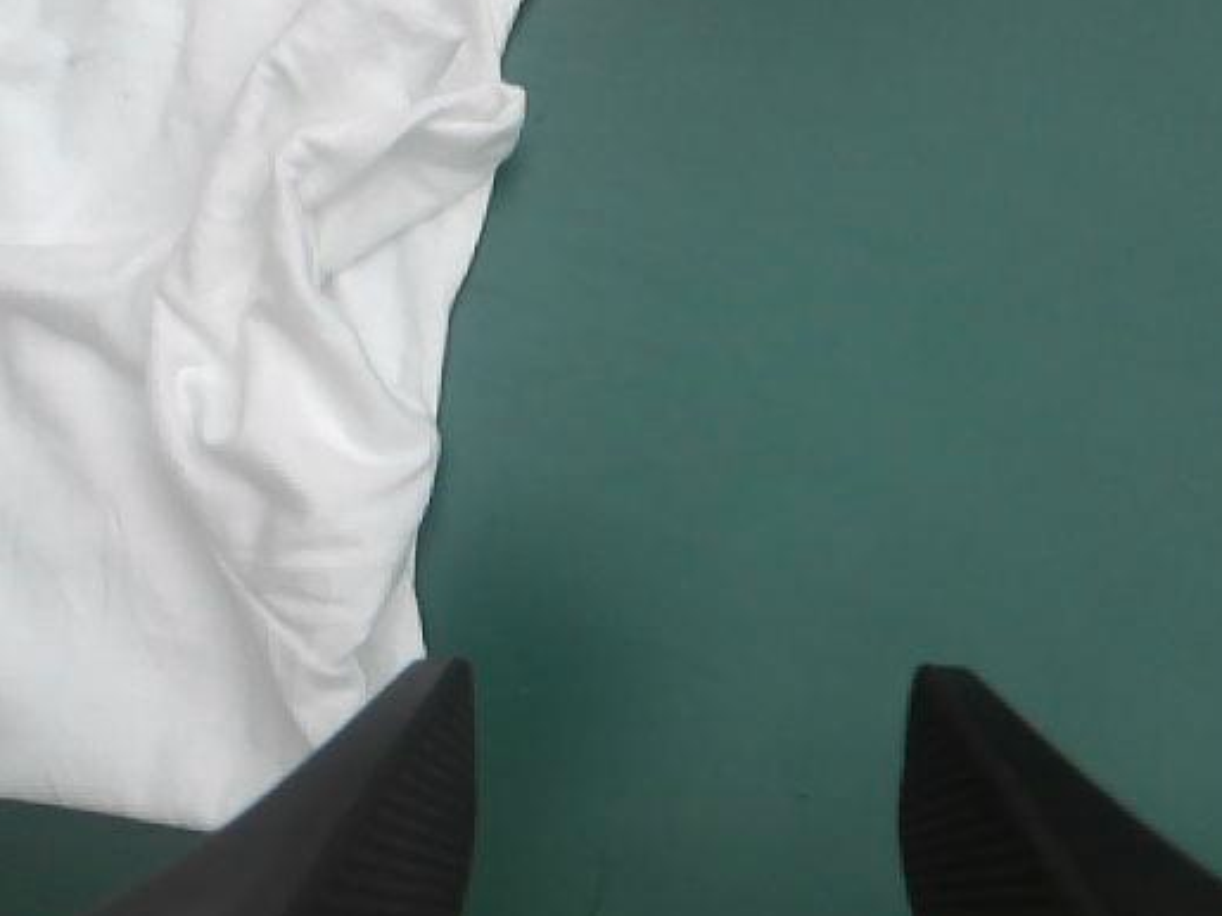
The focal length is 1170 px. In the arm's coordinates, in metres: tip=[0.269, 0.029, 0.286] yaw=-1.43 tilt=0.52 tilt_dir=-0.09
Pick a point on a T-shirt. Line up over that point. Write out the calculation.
T-shirt: at (162, 399)
Spot straight below the gripper: (578, 657)
Error right in the picture ≈ -0.109 m
Error up in the picture ≈ 0.064 m
Picture right, in the arm's axes = (cos(yaw), sin(yaw)) = (cos(-1.43), sin(-1.43)) = (0.140, -0.990)
Picture up, in the arm's axes = (-sin(yaw), cos(yaw)) = (0.990, 0.140)
Move = error right · picture right + error up · picture up = -0.109 · (0.140, -0.990) + 0.064 · (0.990, 0.140) = (0.048, 0.117) m
Target = tip + move = (0.269, 0.029) + (0.048, 0.117) = (0.317, 0.146) m
Distance to move = √(0.048² + 0.117²) = 0.126 m
Lined up to begin with (within 0.02 m)? 0.126 ≥ 0.02, so no
